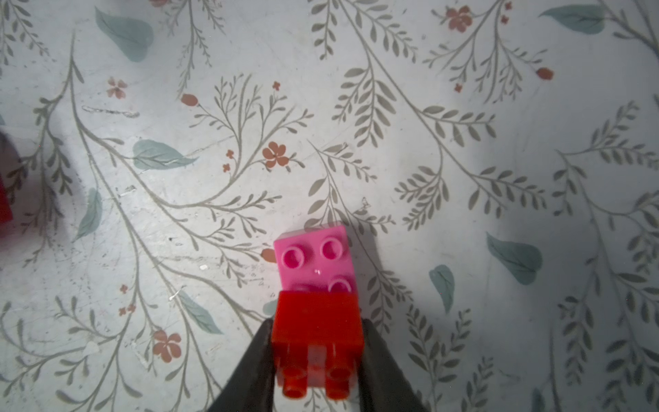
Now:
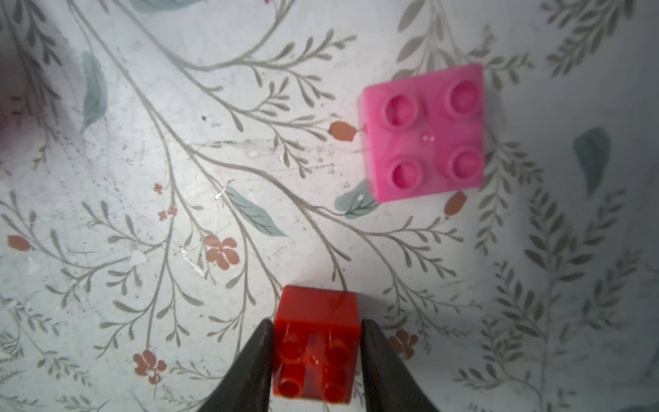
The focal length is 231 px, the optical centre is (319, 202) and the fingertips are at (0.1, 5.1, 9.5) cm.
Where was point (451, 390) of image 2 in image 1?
out of view
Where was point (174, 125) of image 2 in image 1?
[147, 242]
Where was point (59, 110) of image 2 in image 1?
[60, 225]
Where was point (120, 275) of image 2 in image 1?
[70, 365]
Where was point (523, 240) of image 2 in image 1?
[406, 345]
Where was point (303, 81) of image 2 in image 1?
[245, 220]
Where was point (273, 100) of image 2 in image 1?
[222, 230]
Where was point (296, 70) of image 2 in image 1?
[240, 213]
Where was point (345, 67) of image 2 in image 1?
[274, 213]
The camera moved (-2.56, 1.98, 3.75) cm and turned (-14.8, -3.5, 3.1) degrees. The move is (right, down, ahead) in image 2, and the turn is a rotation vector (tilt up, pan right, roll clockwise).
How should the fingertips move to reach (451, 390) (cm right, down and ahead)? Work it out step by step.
Match in image 1: out of view, so can't triangulate
Estimated depth ≈ 11.1 cm
Right of the camera ≈ 6.4 cm
Down from the camera ≈ 8.4 cm
Offset = (right, down, depth) - fingertips = (6.4, 8.4, 11.1) - (0.1, 5.1, 9.5) = (6.3, 3.3, 1.6) cm
Would the fingertips close on that exact spot? no
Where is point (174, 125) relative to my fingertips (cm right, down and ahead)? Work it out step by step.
Match in image 1: (147, 242)
Lens distortion: small, but non-square pixels can throw off triangulation
Estimated depth ≈ 8.8 cm
Right of the camera ≈ -5.5 cm
Down from the camera ≈ -2.7 cm
Offset = (right, down, depth) - fingertips = (-5.5, -2.7, 8.8) - (0.1, 5.1, 9.5) = (-5.6, -7.8, -0.7) cm
Would the fingertips close on that exact spot? no
